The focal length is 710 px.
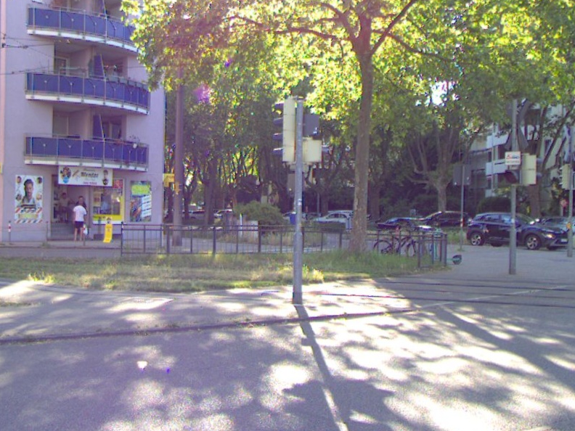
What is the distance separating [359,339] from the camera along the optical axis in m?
8.90

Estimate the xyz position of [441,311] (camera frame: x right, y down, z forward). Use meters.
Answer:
(2.35, 1.45, 11.63)

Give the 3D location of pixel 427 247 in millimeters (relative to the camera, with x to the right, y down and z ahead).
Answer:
(3814, 856, 20628)

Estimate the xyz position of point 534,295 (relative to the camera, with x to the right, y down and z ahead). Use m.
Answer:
(4.48, 1.42, 13.95)

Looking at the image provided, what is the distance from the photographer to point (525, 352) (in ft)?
27.5

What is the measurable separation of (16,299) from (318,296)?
17.3 ft

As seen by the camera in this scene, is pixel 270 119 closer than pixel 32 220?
Yes

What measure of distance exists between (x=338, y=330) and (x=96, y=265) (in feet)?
31.5

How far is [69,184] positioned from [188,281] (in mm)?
20843

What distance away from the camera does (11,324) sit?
352 inches

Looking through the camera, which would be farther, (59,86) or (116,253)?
(59,86)

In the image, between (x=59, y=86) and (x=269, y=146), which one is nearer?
(x=269, y=146)

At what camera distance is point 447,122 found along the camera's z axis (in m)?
58.0

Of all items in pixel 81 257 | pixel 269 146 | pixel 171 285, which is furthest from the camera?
pixel 81 257

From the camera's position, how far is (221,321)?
996cm

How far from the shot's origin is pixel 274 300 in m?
12.2

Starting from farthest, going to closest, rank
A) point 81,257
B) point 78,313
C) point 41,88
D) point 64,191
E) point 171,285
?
point 64,191 > point 41,88 > point 81,257 > point 171,285 > point 78,313

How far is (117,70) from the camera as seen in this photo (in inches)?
1351

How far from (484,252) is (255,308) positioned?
16.2m

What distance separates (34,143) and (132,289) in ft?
63.3

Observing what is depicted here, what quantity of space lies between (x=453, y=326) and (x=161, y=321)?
4.03 metres

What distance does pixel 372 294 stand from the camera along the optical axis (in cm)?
1337

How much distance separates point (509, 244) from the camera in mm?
29508
